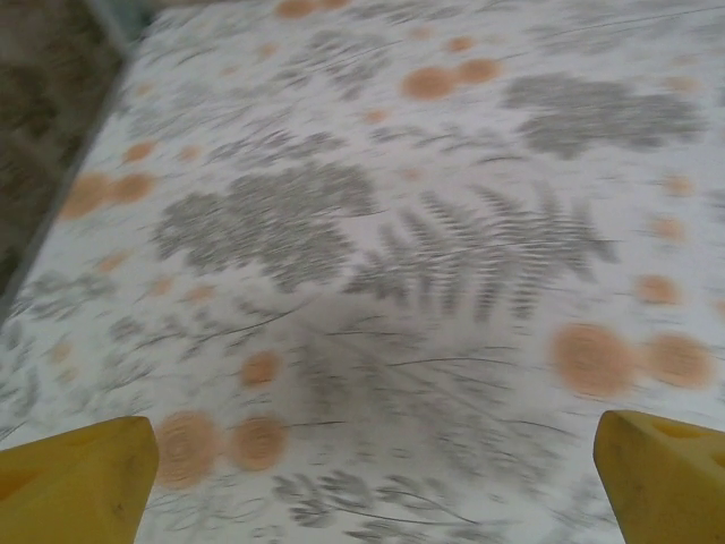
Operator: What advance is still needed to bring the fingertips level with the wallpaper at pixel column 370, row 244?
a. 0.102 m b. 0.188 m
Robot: b. 0.188 m
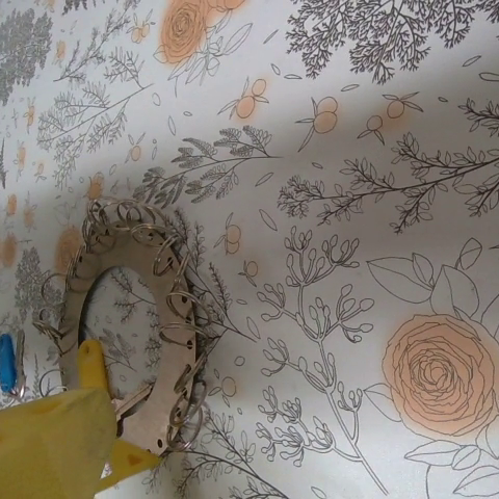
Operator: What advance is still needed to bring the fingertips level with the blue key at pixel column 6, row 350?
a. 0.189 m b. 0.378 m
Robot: a. 0.189 m
